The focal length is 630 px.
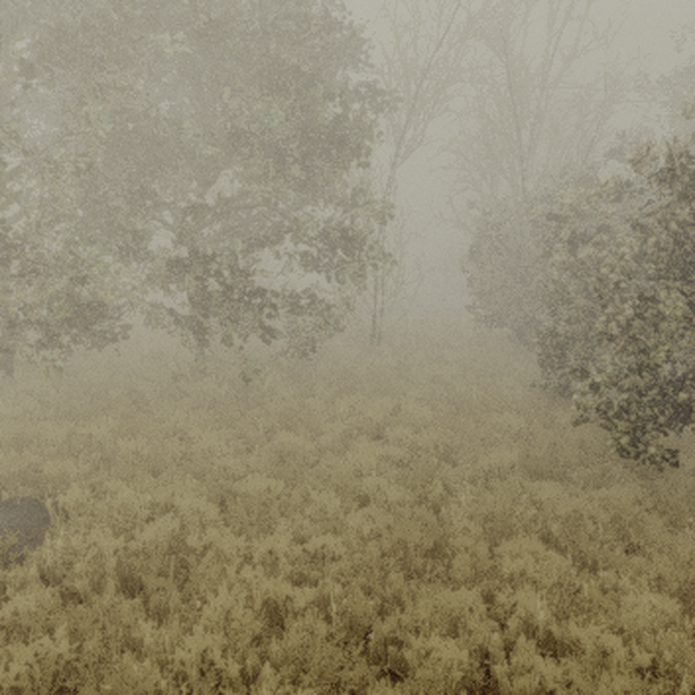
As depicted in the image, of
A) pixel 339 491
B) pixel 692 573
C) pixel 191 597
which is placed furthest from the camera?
pixel 339 491

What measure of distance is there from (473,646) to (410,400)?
7707 mm

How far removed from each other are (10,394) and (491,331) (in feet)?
63.4

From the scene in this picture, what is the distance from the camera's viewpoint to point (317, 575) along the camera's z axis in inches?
281

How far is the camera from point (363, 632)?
20.4 feet

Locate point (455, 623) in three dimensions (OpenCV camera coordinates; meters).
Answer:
(0.94, 2.55, 6.43)

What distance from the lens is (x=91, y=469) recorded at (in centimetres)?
919

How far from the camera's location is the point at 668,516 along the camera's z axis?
30.4 feet

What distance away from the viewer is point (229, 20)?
40.6ft

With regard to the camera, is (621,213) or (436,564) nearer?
(436,564)

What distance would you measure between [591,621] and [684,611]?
208 centimetres

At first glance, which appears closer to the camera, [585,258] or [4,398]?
[4,398]

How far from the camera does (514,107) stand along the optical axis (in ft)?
63.9

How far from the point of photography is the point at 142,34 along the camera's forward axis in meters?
12.4

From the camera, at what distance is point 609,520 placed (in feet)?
28.3

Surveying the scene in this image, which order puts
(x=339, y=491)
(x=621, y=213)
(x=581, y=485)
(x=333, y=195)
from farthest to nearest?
1. (x=621, y=213)
2. (x=333, y=195)
3. (x=581, y=485)
4. (x=339, y=491)

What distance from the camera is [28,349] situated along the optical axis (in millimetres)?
11732

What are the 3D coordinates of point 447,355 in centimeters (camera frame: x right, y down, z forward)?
(293, 16, 2047)

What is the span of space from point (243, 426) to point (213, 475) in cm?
258

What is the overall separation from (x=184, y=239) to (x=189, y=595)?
906cm

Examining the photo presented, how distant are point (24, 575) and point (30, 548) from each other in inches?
53.4

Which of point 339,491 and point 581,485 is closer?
point 339,491

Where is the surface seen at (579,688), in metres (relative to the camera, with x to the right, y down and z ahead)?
(1.75, 2.64, 5.62)
